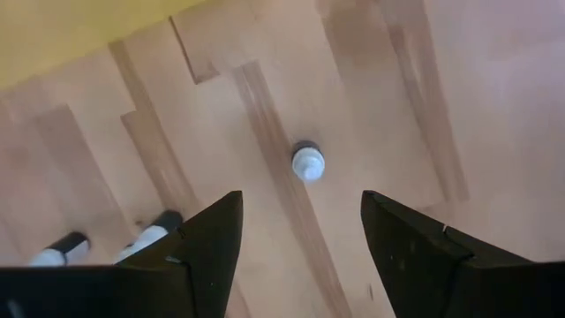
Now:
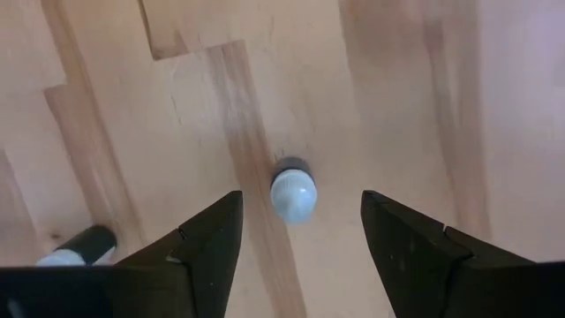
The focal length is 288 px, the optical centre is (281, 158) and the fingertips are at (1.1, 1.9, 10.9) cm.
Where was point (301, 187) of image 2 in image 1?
[312, 159]
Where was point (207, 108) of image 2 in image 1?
[238, 113]
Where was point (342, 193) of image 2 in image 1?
[344, 160]
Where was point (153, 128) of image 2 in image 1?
[200, 133]
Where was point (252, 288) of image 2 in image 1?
[285, 240]
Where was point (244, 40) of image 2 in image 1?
[258, 59]
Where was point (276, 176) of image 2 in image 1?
[294, 154]
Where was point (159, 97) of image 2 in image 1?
[202, 110]
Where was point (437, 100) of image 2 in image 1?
[406, 83]
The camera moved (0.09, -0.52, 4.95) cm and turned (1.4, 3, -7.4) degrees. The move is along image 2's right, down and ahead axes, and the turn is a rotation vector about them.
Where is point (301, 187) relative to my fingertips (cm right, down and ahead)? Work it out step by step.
Same point in image 1: (312, 159)
Lens distortion: small
With the camera's turn undone = (312, 159) rotated by (-1.4, -3, 7.4) degrees = (296, 169)
Disparity in y = 169 - 187 = -18 px
Pixels from centre = 169 - 158 = 11 px
Depth = (focal length × move down - pixels from centre × move ahead) / disparity = (288 × (-0.52) - 11 × 4.95) / (-18) = (-149.76 - 54.45) / (-18) = -204.21 / (-18) = 11.3 cm
Right of the camera = (x - centre x) × depth / focal length = (301 - 281) × 11.3 / 288 = 0.8 cm
Down from the camera = (y - centre y) × depth / focal length = (187 - 158) × 11.3 / 288 = 1.1 cm
From the fingertips = (right, down, depth) - fingertips = (0.8, 1.1, 11.3) - (1.1, 1.9, 10.9) = (-0.3, -0.8, 0.4) cm
Would closing now pinch that exact spot? maybe
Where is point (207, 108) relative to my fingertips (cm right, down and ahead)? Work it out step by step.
Same point in image 1: (238, 113)
Lens distortion: small
With the camera's turn undone = (238, 113) rotated by (-1.4, -3, 7.4) degrees = (228, 114)
Disparity in x = 228 - 207 = 21 px
Pixels from centre = 228 - 281 = -53 px
Depth = (focal length × move right - pixels from centre × move ahead) / disparity = (288 × 0.09 - (-53) × 4.95) / 21 = (25.92 - (-262.35)) / 21 = 288.27 / 21 = 13.7 cm
Right of the camera = (x - centre x) × depth / focal length = (207 - 281) × 13.7 / 288 = -3.5 cm
Down from the camera = (y - centre y) × depth / focal length = (108 - 158) × 13.7 / 288 = -2.4 cm
From the fingertips = (right, down, depth) - fingertips = (-3.5, -2.4, 13.7) - (1.1, 1.9, 10.9) = (-4.6, -4.3, 2.8) cm
Would closing now pinch that exact spot? no
